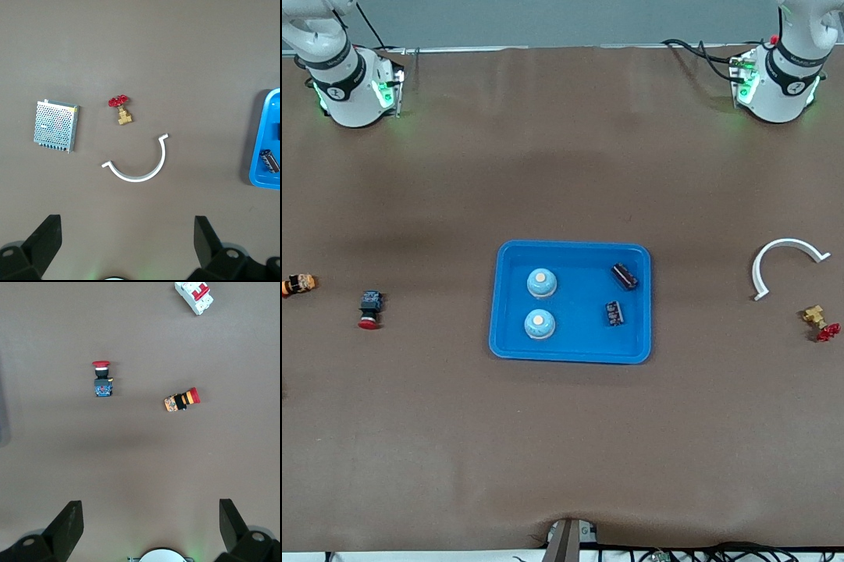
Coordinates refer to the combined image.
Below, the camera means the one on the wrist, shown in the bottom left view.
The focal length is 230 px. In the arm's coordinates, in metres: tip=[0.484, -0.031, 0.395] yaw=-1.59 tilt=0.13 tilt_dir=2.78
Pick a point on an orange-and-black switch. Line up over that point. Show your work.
Orange-and-black switch: at (181, 400)
Where the gripper would land: (167, 405)
Error right in the image ~ 0.033 m
Error up in the image ~ 0.012 m
Image right, in the arm's axes = (cos(yaw), sin(yaw)) = (cos(-1.59), sin(-1.59)) = (-0.019, -1.000)
Image up, in the arm's axes = (-sin(yaw), cos(yaw)) = (1.000, -0.019)
Move = error right * image right + error up * image up = 0.033 * (-0.019, -1.000) + 0.012 * (1.000, -0.019) = (0.011, -0.033) m
Goal = tip + move = (0.484, -0.031) + (0.011, -0.033) = (0.495, -0.064) m
Distance to move = sqrt(0.011**2 + (-0.033)**2) = 0.035 m
Already lined up (within 0.02 m)? 0.035 >= 0.02, so no
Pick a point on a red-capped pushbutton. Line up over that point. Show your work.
Red-capped pushbutton: at (101, 378)
Where the gripper would land: (167, 405)
Error right in the image ~ -0.146 m
Error up in the image ~ 0.063 m
Image right, in the arm's axes = (cos(yaw), sin(yaw)) = (cos(-1.59), sin(-1.59)) = (-0.019, -1.000)
Image up, in the arm's axes = (-sin(yaw), cos(yaw)) = (1.000, -0.019)
Move = error right * image right + error up * image up = -0.146 * (-0.019, -1.000) + 0.063 * (1.000, -0.019) = (0.066, 0.145) m
Goal = tip + move = (0.484, -0.031) + (0.066, 0.145) = (0.550, 0.114) m
Distance to move = sqrt(0.066**2 + 0.145**2) = 0.159 m
Already lined up (within 0.02 m)? 0.159 >= 0.02, so no
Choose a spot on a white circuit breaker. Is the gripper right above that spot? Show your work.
White circuit breaker: at (195, 292)
Where the gripper would land: (167, 405)
Error right in the image ~ 0.056 m
Error up in the image ~ 0.222 m
Image right, in the arm's axes = (cos(yaw), sin(yaw)) = (cos(-1.59), sin(-1.59)) = (-0.019, -1.000)
Image up, in the arm's axes = (-sin(yaw), cos(yaw)) = (1.000, -0.019)
Move = error right * image right + error up * image up = 0.056 * (-0.019, -1.000) + 0.222 * (1.000, -0.019) = (0.221, -0.060) m
Goal = tip + move = (0.484, -0.031) + (0.221, -0.060) = (0.705, -0.091) m
Distance to move = sqrt(0.221**2 + (-0.060)**2) = 0.229 m
Lined up (within 0.02 m)? 0.229 >= 0.02, so no
